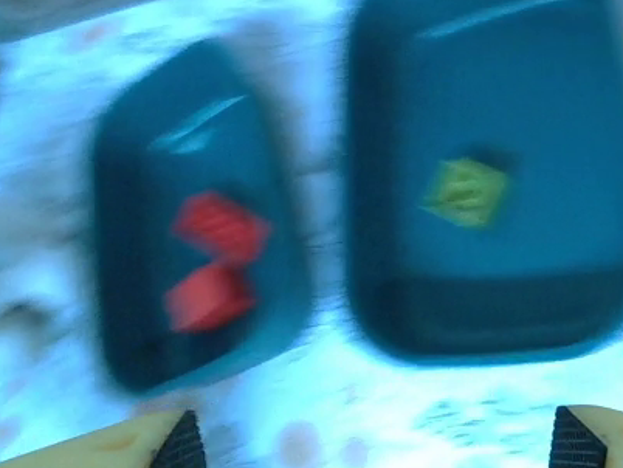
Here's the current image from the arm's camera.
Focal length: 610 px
> Would moving the gripper 0.2 m in its pointing direction leave it still before the green brick?
yes
> Would a move to the left bring the gripper in line with the green brick?
no
